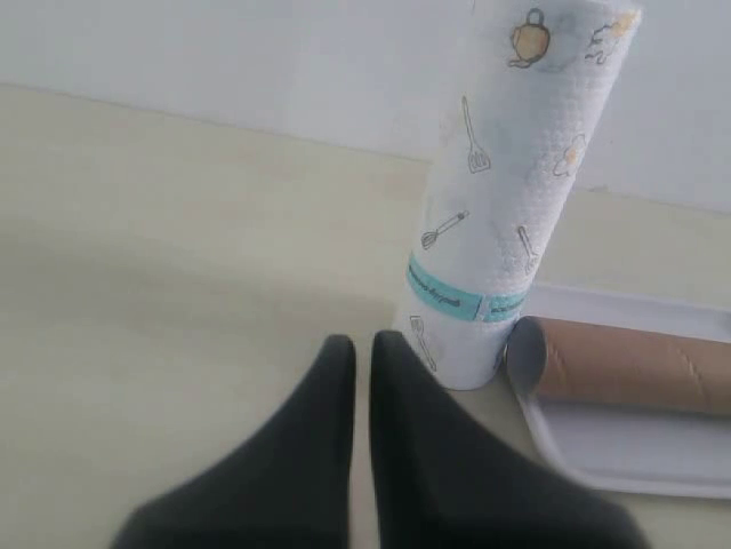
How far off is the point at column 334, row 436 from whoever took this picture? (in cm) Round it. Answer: The camera is 8 centimeters from the point at column 334, row 436.
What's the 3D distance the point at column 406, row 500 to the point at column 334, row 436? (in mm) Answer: Approximately 14 millimeters.
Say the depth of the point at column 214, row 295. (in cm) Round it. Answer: Roughly 41 centimeters.
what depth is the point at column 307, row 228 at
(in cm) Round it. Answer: About 51 centimeters.
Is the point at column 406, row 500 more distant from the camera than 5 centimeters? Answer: Yes
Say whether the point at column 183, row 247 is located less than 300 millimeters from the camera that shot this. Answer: No
